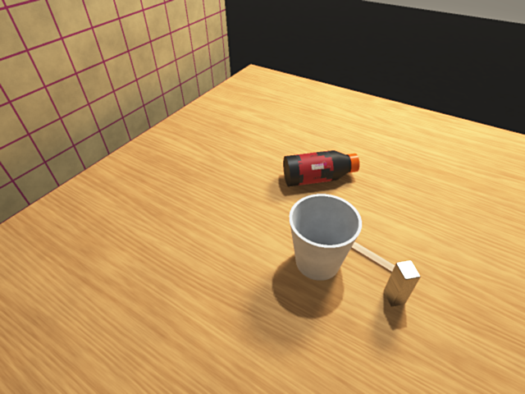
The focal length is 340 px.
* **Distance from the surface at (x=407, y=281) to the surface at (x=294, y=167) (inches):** 9
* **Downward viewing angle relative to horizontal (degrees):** 44
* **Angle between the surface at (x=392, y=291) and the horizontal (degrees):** 90
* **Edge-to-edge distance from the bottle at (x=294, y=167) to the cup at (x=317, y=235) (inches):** 4
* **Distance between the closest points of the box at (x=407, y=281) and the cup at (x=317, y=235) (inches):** 2
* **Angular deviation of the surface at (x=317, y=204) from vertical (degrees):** 9
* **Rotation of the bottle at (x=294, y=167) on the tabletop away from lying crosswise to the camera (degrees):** 10
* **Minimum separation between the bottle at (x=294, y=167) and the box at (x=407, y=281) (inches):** 7
